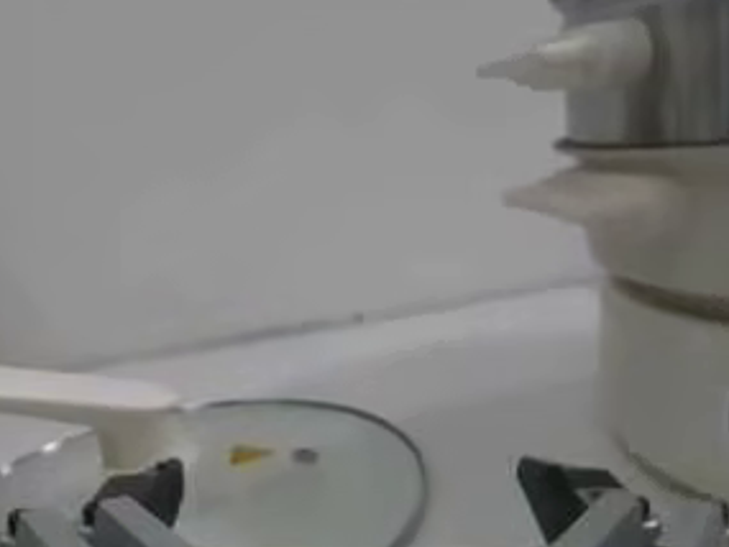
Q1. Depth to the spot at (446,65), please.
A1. About 0.726 m

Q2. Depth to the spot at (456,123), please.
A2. About 0.735 m

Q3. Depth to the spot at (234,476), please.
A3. About 0.439 m

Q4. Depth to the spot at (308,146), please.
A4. About 0.733 m

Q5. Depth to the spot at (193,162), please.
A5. About 0.731 m

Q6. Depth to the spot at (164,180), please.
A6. About 0.733 m

